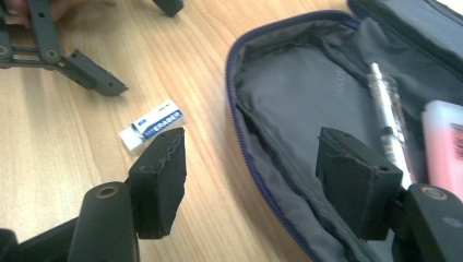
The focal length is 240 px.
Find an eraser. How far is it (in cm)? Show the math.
Position in the image: (152, 127)
Edges: (125, 146), (178, 109)
Size in pixels = √((178 - 125)² + (146 - 109)²) = 65 px
True size ≈ 4.3 cm
Distance = focal length · true size / size in pixels = 240 · 4.3 / 65 = 15.9 cm
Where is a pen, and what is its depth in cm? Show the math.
Position in the image: (389, 119)
Edges: (380, 127), (404, 122)
Size in pixels = √((404 - 380)² + (127 - 122)²) = 25 px
True size ≈ 1.6 cm
Distance = focal length · true size / size in pixels = 240 · 1.6 / 25 = 15.4 cm
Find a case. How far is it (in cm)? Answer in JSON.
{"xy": [284, 86], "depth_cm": 17.6}
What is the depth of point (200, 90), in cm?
18.8
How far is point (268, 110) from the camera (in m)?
0.166
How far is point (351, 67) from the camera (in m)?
0.184
